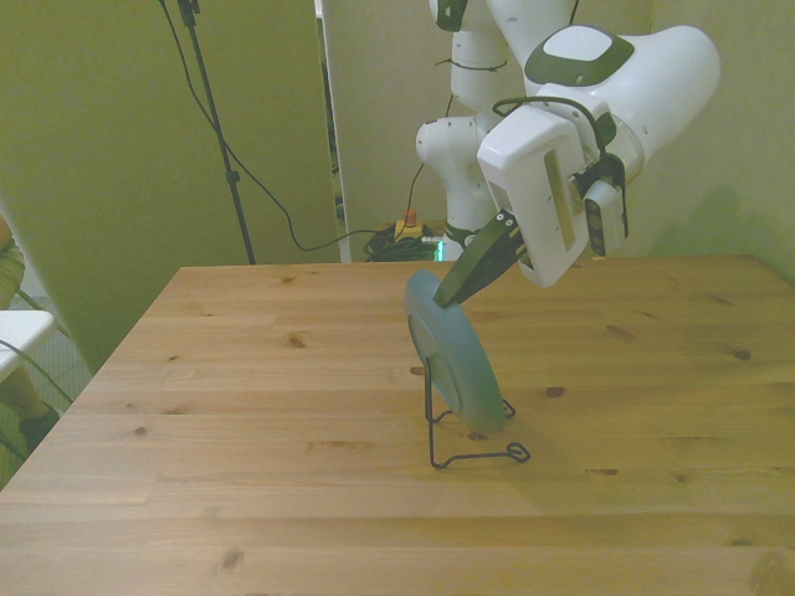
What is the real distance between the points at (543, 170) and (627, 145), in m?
0.085
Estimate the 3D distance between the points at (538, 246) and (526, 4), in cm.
35.8
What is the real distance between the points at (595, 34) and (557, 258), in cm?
21.7
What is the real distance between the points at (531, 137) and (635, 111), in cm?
12.5
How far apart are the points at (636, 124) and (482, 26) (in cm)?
49.0
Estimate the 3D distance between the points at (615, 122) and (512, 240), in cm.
13.4
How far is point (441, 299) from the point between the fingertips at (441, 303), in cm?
0.8
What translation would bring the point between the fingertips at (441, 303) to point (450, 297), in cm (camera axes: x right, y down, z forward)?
0.7, -0.6, -1.2
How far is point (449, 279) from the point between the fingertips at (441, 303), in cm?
2.3
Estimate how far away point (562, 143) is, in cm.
39.5
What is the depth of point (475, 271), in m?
0.438
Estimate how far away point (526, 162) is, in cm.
38.4
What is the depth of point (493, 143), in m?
0.386
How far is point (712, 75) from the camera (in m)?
0.434
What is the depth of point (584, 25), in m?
0.476
